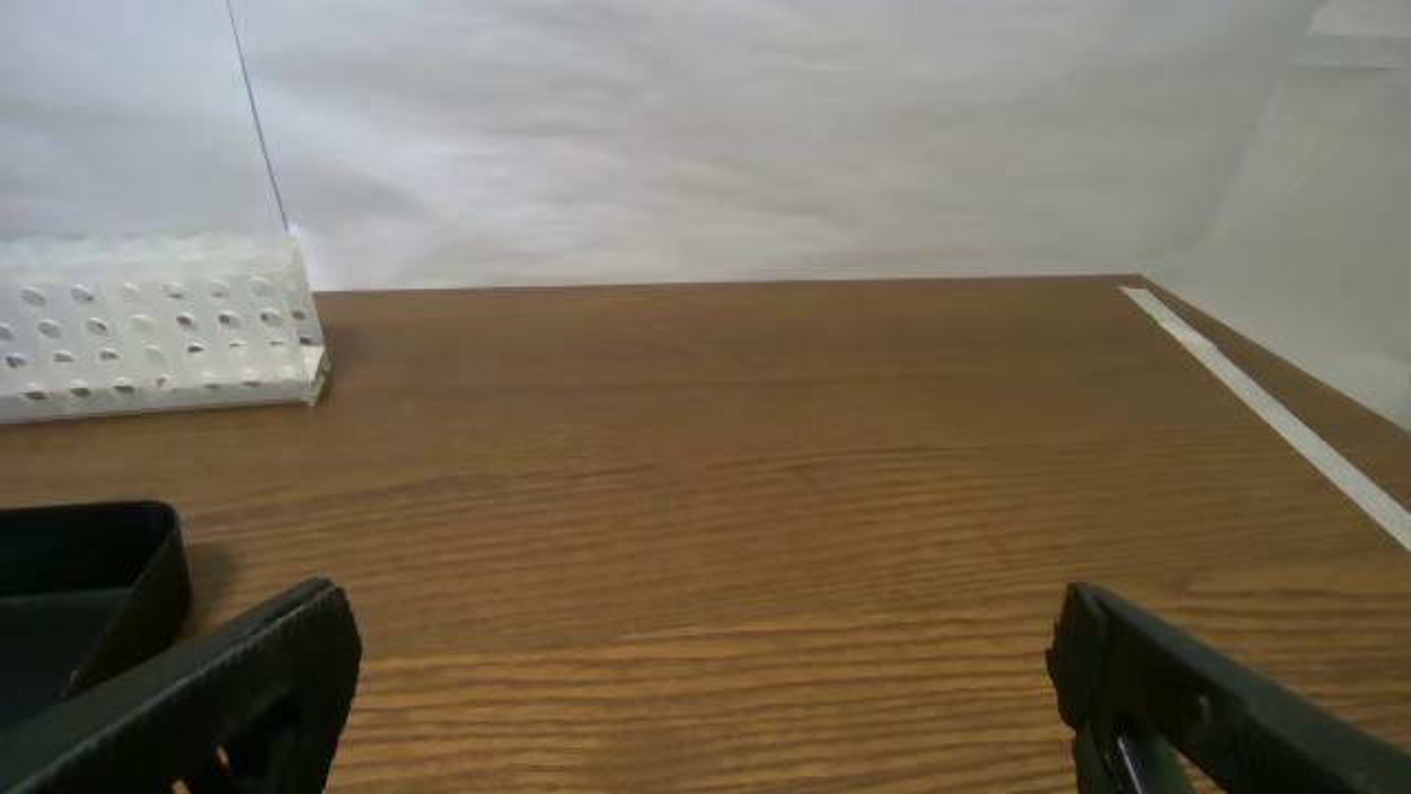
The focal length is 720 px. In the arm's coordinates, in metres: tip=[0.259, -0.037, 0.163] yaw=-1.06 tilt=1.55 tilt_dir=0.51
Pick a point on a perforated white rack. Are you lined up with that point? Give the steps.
Perforated white rack: pixel (151, 331)
Where the gripper would land if lowered vertically: below the image
Error right in the image ≈ -0.316 m
Error up in the image ≈ 0.300 m
Image right, in the arm's axes = (cos(yaw), sin(yaw)) = (cos(-1.06), sin(-1.06)) = (0.489, -0.872)
Image up, in the arm's axes = (-sin(yaw), cos(yaw)) = (0.872, 0.489)
Move = error right · image right + error up · image up = -0.316 · (0.489, -0.872) + 0.300 · (0.872, 0.489) = (0.107, 0.422) m
New position = tip + move = (0.259, -0.037) + (0.107, 0.422) = (0.366, 0.385) m
Distance to move = √(0.107² + 0.422²) = 0.435 m
Lined up (within 0.02 m)? 0.435 ≥ 0.02, so no
